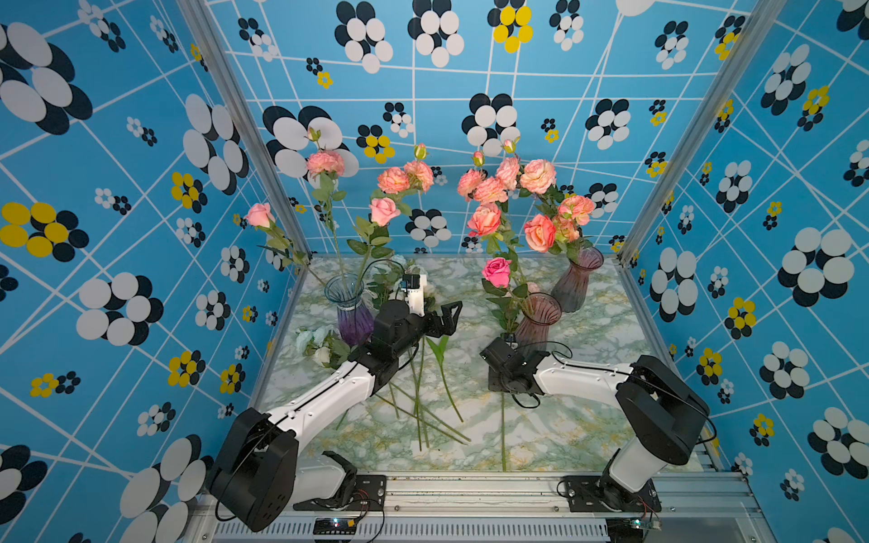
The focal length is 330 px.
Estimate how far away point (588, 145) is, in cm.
94.4
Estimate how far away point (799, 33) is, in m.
0.650
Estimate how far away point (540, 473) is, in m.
0.788
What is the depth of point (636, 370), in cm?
50.5
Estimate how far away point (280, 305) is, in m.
1.106
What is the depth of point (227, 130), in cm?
84.3
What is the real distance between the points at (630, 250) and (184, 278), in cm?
132.8
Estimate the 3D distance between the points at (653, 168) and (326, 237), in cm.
108.7
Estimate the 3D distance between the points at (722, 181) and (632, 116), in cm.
27.6
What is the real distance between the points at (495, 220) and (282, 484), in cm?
56.7
